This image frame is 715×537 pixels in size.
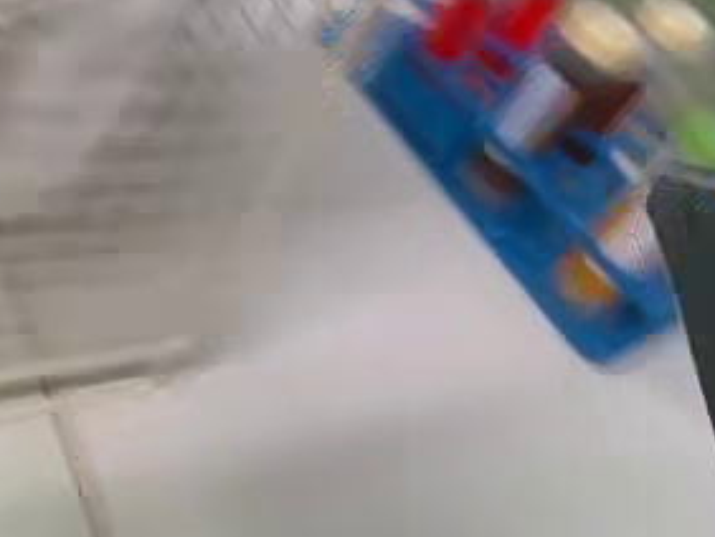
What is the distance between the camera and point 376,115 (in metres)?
0.50

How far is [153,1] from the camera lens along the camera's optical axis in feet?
0.67

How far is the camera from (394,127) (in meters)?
0.49

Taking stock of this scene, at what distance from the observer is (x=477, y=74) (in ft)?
1.51

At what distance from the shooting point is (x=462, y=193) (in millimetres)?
474

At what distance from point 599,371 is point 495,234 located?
0.08m

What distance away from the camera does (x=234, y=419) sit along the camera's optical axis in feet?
1.11

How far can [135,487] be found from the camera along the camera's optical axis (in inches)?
12.17

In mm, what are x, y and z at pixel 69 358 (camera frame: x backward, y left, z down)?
(-329, 98, 30)

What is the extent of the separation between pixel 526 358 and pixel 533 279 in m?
0.05

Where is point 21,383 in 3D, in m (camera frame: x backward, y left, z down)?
(-0.317, 0.110, 0.037)

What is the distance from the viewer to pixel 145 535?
301 mm

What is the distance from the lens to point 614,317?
1.478 ft

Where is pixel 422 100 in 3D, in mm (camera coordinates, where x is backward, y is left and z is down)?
(-480, -30, -83)
